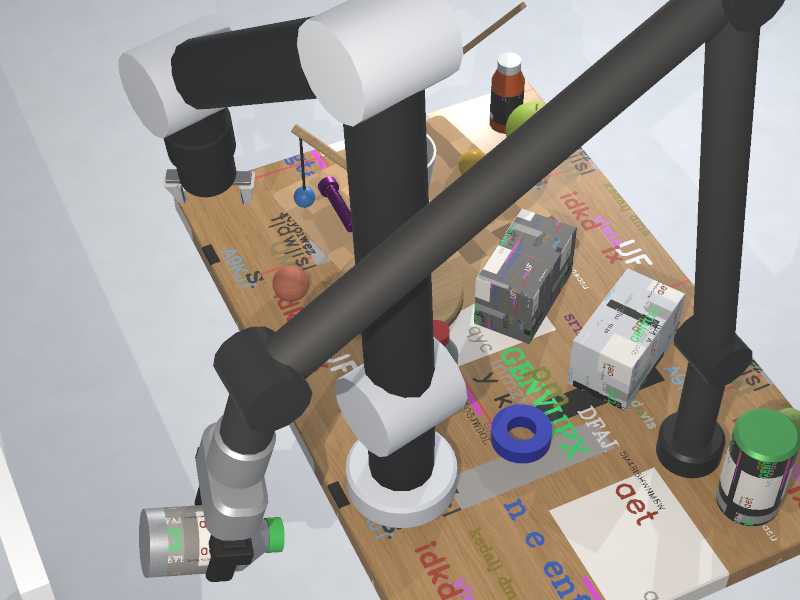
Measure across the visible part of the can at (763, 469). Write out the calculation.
True size ≈ 6.4 cm
Endpoints: (726, 457), (788, 477)
Apparent size = √((788 - 726)² + (477 - 457)²) = 65 px
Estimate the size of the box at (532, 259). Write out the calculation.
True size ≈ 14.5 cm
Endpoints: (492, 329), (555, 221)
Apparent size = √((555 - 492)² + (329 - 221)²) = 125 px
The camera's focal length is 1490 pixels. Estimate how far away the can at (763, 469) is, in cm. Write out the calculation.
Depth = focal length × true size / apparent size = 1490 × 6.4 / 65 = 146.7 cm
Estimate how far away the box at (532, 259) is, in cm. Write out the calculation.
Depth = focal length × true size / apparent size = 1490 × 14.5 / 125 = 172.8 cm
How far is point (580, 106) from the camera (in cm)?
108.3
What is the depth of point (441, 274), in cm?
176.3
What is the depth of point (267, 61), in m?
1.247
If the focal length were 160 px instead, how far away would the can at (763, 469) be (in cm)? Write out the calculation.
Depth = focal length × true size / apparent size = 160 × 6.4 / 65 = 15.8 cm
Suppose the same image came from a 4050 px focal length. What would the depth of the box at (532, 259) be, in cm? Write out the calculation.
Depth = focal length × true size / apparent size = 4050 × 14.5 / 125 = 469.8 cm
